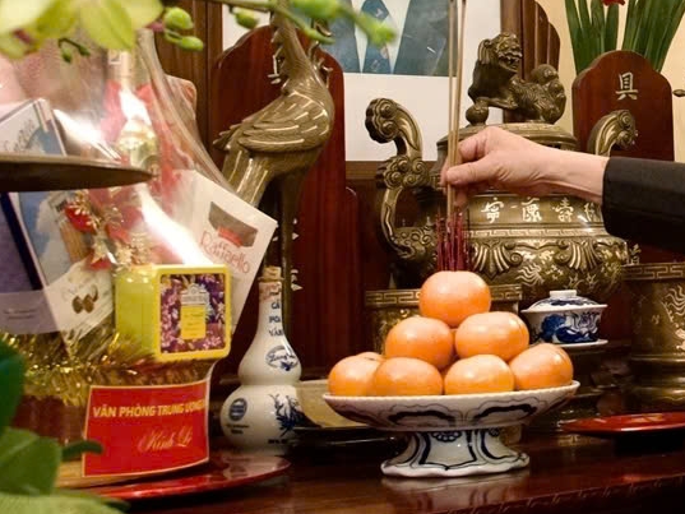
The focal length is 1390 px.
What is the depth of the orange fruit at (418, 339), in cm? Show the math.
Opposite edges: (385, 340), (453, 356)
Physical size ≈ 6.5 cm
Apparent size = sqrt((453 - 385)^2 + (356 - 340)^2) = 70 px
Distance = focal length * physical size / apparent size = 1390 * 6.5 / 70 = 129.1 cm
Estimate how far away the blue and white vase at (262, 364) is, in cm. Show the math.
Opposite edges: (281, 268), (229, 442)
Physical size ≈ 17.8 cm
Apparent size = sqrt((281 - 229)^2 + (442 - 268)^2) = 182 px
Distance = focal length * physical size / apparent size = 1390 * 17.8 / 182 = 135.9 cm
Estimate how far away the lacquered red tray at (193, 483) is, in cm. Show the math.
Opposite edges: (102, 497), (281, 455)
Physical size ≈ 14.7 cm
Apparent size = sqrt((281 - 102)^2 + (497 - 455)^2) = 184 px
Distance = focal length * physical size / apparent size = 1390 * 14.7 / 184 = 111.0 cm
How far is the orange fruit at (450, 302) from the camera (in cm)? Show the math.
Opposite edges: (418, 299), (490, 299)
Physical size ≈ 6.9 cm
Apparent size = 490 - 418 = 72 px
Distance = focal length * physical size / apparent size = 1390 * 6.9 / 72 = 133.2 cm
